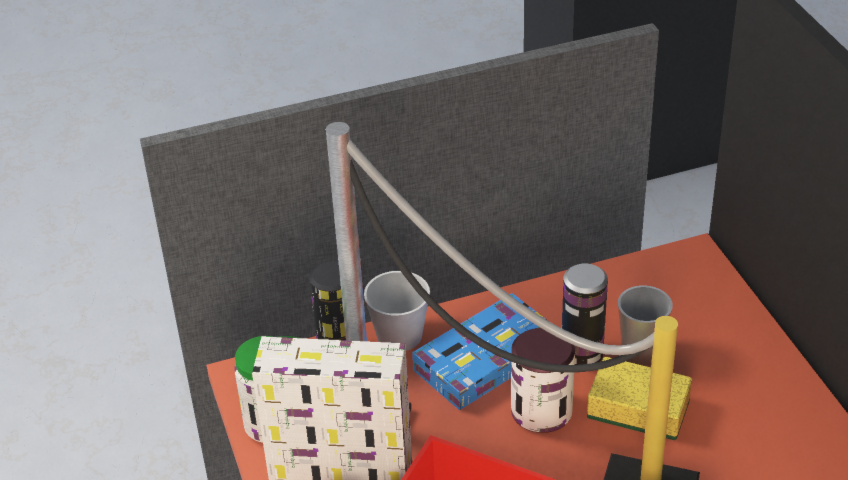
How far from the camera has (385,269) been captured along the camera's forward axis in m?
2.14

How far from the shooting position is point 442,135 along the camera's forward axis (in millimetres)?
2021

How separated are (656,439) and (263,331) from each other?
2.372ft

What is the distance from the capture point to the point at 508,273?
223.0 centimetres

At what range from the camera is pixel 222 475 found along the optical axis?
2295mm

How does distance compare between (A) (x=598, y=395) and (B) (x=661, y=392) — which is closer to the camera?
(B) (x=661, y=392)

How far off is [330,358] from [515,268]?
2.322ft

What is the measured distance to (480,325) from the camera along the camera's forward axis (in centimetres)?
184.3

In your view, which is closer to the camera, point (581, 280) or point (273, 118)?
point (581, 280)

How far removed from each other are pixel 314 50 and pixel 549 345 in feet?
7.21

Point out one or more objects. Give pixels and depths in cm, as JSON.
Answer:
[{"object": "can", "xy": [541, 388], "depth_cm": 169.3}, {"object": "cup", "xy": [396, 301], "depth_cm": 188.4}]

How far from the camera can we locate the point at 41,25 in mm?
3909

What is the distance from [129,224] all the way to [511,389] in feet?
5.62

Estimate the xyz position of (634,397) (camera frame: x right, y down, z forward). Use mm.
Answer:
(248, 186, 1732)

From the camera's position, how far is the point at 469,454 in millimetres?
1631

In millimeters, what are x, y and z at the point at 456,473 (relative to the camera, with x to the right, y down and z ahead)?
(37, 265, 1664)

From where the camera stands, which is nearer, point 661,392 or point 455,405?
point 661,392

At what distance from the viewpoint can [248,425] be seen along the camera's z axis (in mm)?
1737
